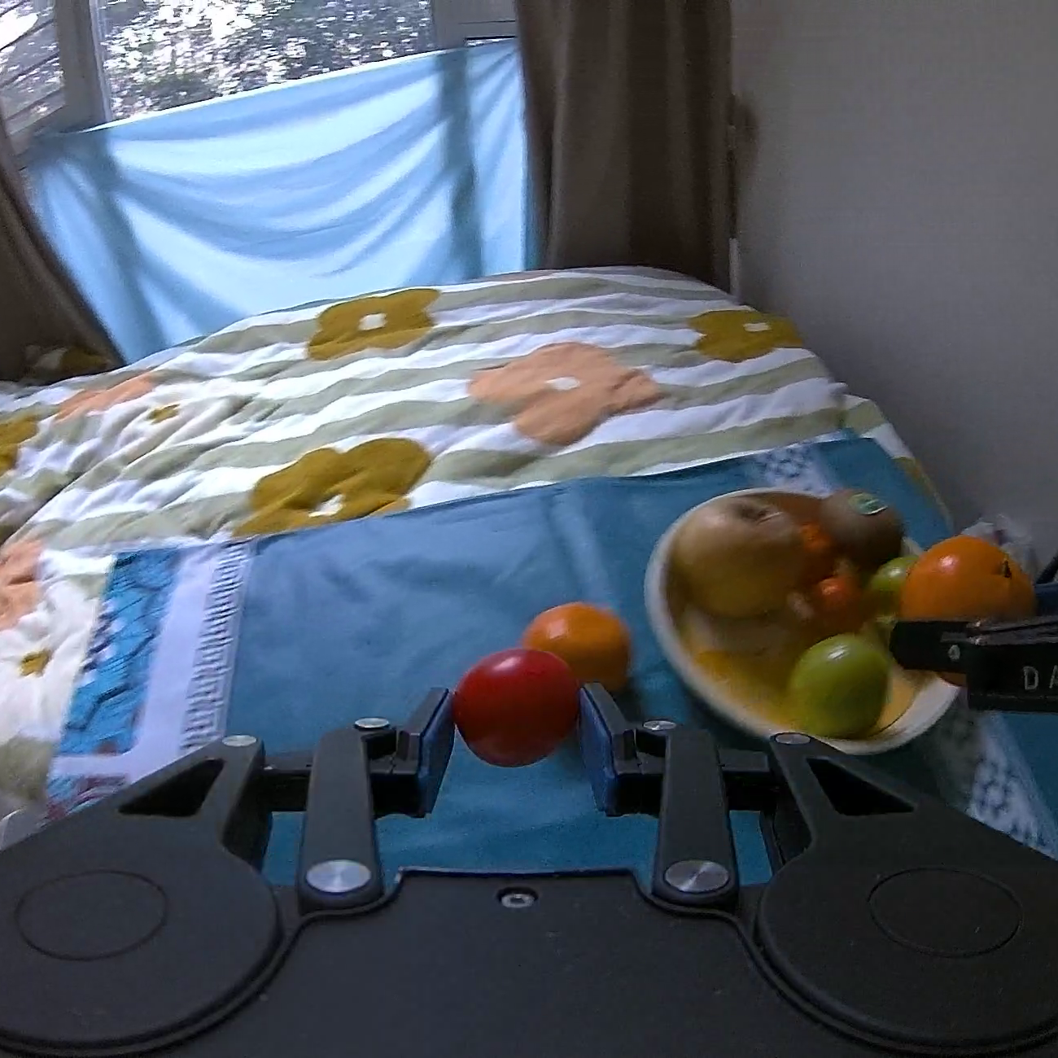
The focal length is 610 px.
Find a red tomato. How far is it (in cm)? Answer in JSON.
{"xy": [516, 704], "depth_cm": 14.2}
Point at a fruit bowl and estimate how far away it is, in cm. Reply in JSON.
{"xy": [662, 620], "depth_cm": 32.5}
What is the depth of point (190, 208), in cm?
123.5
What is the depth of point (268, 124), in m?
1.146
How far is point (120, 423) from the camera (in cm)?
95.4
